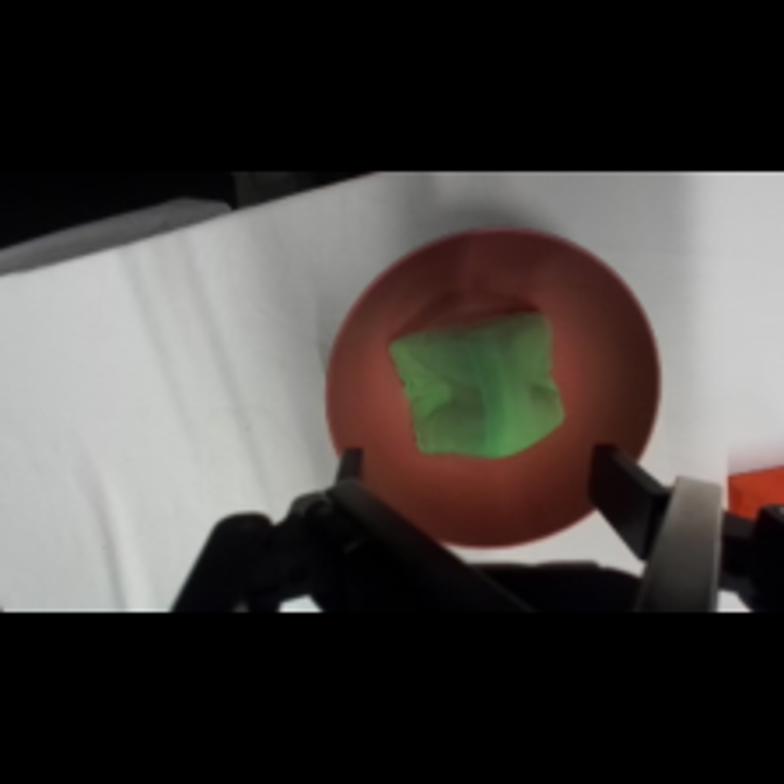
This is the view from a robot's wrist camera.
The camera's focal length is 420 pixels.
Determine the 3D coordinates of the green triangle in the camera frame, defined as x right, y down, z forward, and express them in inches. (1.9, -0.3, 9.5)
